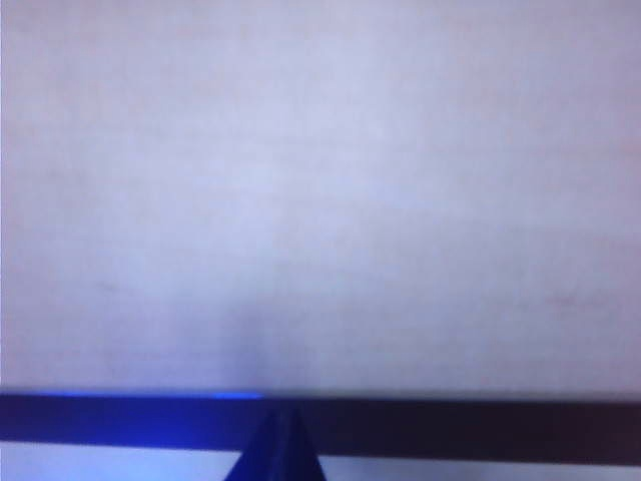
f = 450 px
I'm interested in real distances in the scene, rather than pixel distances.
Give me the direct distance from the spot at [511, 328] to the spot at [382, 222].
0.028 meters
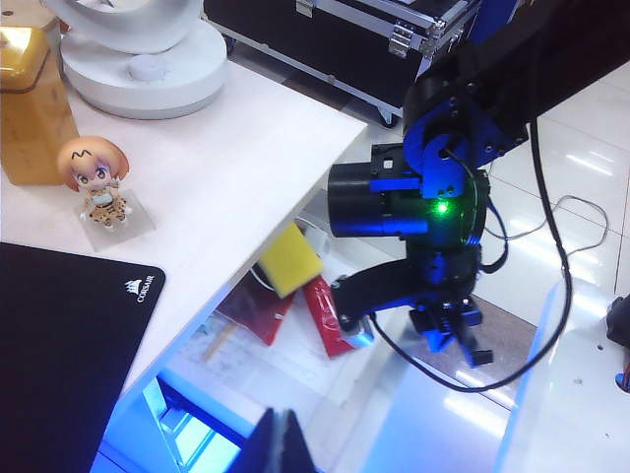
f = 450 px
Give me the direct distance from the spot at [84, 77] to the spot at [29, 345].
0.323 meters
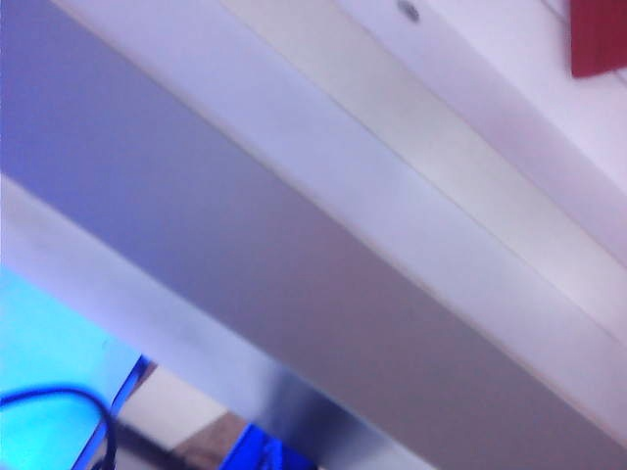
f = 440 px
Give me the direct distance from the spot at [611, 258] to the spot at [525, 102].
0.080 meters
